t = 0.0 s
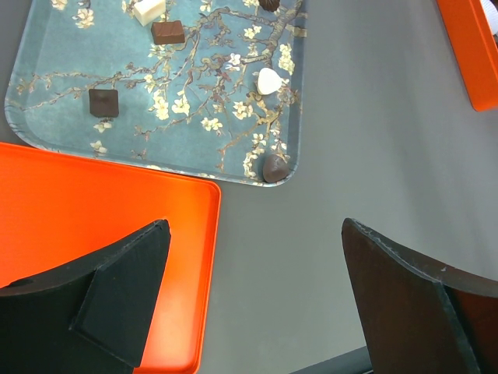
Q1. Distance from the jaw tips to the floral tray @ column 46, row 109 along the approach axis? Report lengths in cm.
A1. Around 17.1 centimetres forward.

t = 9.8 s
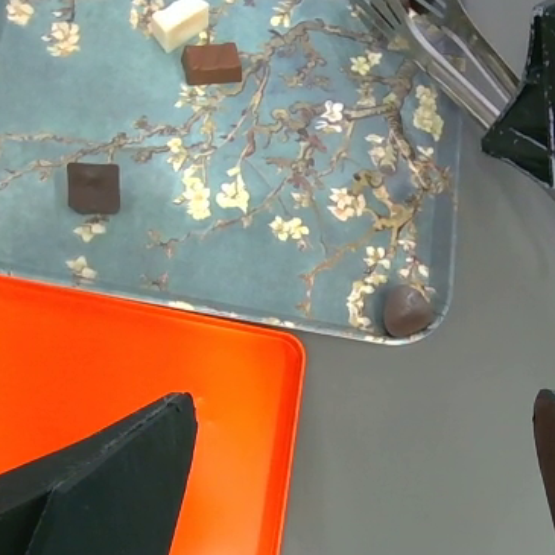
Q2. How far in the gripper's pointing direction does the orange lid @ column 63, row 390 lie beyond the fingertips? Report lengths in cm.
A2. Approx. 9.5 centimetres.

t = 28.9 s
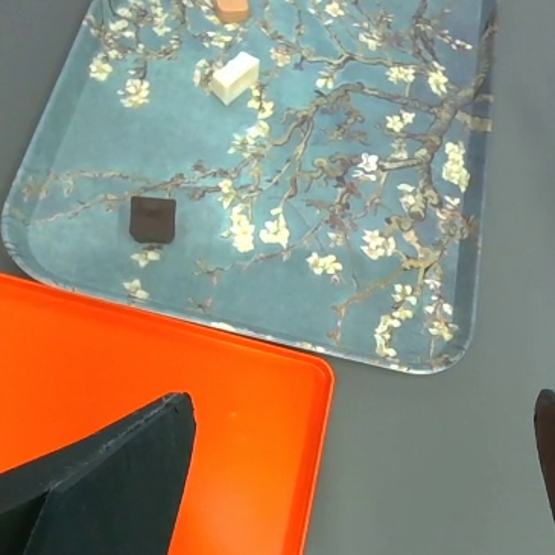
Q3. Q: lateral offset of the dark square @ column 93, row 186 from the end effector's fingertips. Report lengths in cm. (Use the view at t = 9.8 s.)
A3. For the dark square @ column 93, row 186: 15.0 centimetres to the left.

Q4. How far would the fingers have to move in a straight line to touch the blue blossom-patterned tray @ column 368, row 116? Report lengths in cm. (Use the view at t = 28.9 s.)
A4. 36.2 centimetres.

